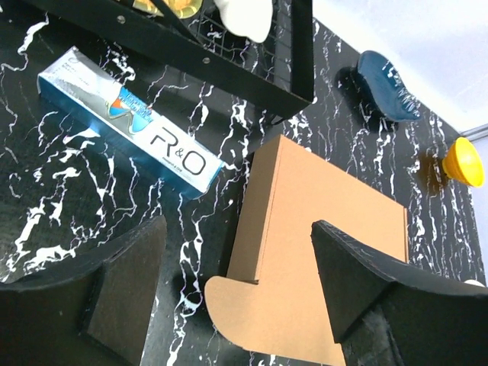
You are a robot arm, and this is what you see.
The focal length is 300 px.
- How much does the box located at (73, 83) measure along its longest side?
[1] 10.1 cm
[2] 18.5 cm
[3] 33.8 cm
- [2] 18.5 cm
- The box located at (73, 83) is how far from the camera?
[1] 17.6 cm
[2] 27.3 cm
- [2] 27.3 cm
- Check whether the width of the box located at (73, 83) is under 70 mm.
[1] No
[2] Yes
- [2] Yes
